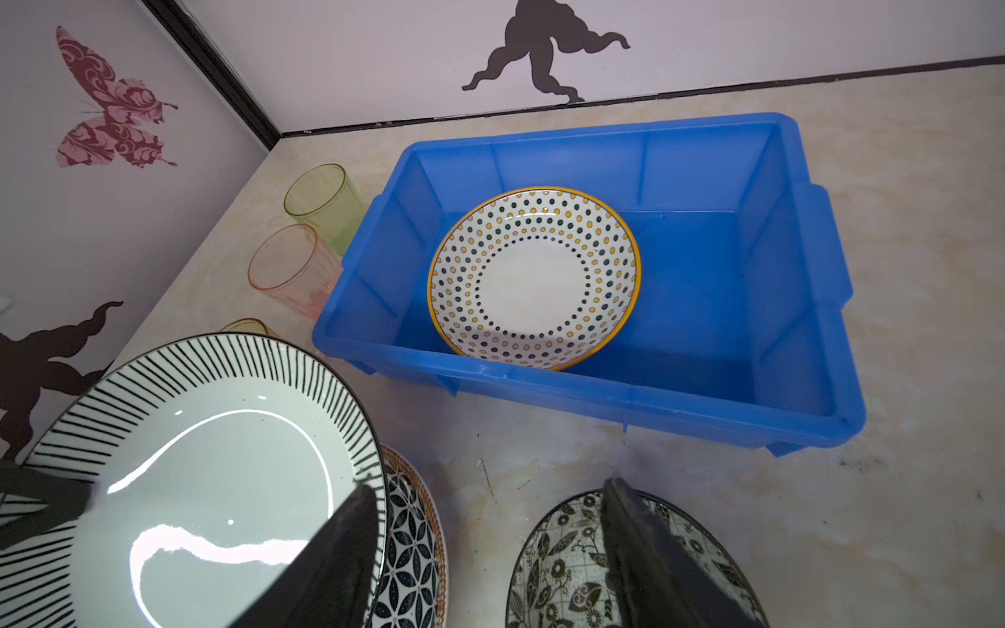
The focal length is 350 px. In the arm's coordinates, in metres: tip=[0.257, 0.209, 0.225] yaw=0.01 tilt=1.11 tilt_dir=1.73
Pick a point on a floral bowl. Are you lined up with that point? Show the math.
Floral bowl: at (566, 565)
Going straight down, the gripper lands at: (552, 532)
Error right in the picture ≈ 0.003 m
Error up in the picture ≈ -0.014 m
Picture right, in the arm's axes = (cos(yaw), sin(yaw)) = (cos(0.01), sin(0.01)) = (1.000, 0.010)
Picture up, in the arm's axes = (-sin(yaw), cos(yaw)) = (-0.010, 1.000)
Move = error right × picture right + error up × picture up = 0.003 × (1.000, 0.010) + (-0.014) × (-0.010, 1.000) = (0.003, -0.014) m
Target = tip + move = (0.257, 0.209) + (0.003, -0.014) = (0.260, 0.195) m
Length of the move = √(0.003² + (-0.014)²) = 0.014 m
Lined up (within 0.02 m)? 0.014 < 0.02, so yes
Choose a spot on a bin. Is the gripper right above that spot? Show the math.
Bin: at (600, 134)
Going straight down, the gripper lands at: (552, 532)
Error right in the picture ≈ 0.082 m
Error up in the picture ≈ 0.290 m
Picture right, in the arm's axes = (cos(yaw), sin(yaw)) = (cos(0.01), sin(0.01)) = (1.000, 0.010)
Picture up, in the arm's axes = (-sin(yaw), cos(yaw)) = (-0.010, 1.000)
Move = error right × picture right + error up × picture up = 0.082 × (1.000, 0.010) + 0.290 × (-0.010, 1.000) = (0.079, 0.291) m
Target = tip + move = (0.257, 0.209) + (0.079, 0.291) = (0.336, 0.500) m
Length of the move = √(0.079² + 0.291²) = 0.302 m
Lined up (within 0.02 m)? 0.302 ≥ 0.02, so no
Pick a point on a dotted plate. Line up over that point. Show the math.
Dotted plate: at (533, 278)
Going straight down, the gripper lands at: (552, 532)
Error right in the picture ≈ -0.004 m
Error up in the picture ≈ 0.216 m
Picture right, in the arm's axes = (cos(yaw), sin(yaw)) = (cos(0.01), sin(0.01)) = (1.000, 0.010)
Picture up, in the arm's axes = (-sin(yaw), cos(yaw)) = (-0.010, 1.000)
Move = error right × picture right + error up × picture up = -0.004 × (1.000, 0.010) + 0.216 × (-0.010, 1.000) = (-0.006, 0.216) m
Target = tip + move = (0.257, 0.209) + (-0.006, 0.216) = (0.251, 0.425) m
Length of the move = √((-0.006)² + 0.216²) = 0.216 m
Already lined up (within 0.02 m)? 0.216 ≥ 0.02, so no
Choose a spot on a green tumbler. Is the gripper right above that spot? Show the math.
Green tumbler: at (321, 200)
Going straight down, the gripper lands at: (552, 532)
Error right in the picture ≈ -0.247 m
Error up in the picture ≈ 0.334 m
Picture right, in the arm's axes = (cos(yaw), sin(yaw)) = (cos(0.01), sin(0.01)) = (1.000, 0.010)
Picture up, in the arm's axes = (-sin(yaw), cos(yaw)) = (-0.010, 1.000)
Move = error right × picture right + error up × picture up = -0.247 × (1.000, 0.010) + 0.334 × (-0.010, 1.000) = (-0.250, 0.332) m
Target = tip + move = (0.257, 0.209) + (-0.250, 0.332) = (0.007, 0.541) m
Length of the move = √((-0.250)² + 0.332²) = 0.416 m
Lined up (within 0.02 m)? 0.416 ≥ 0.02, so no
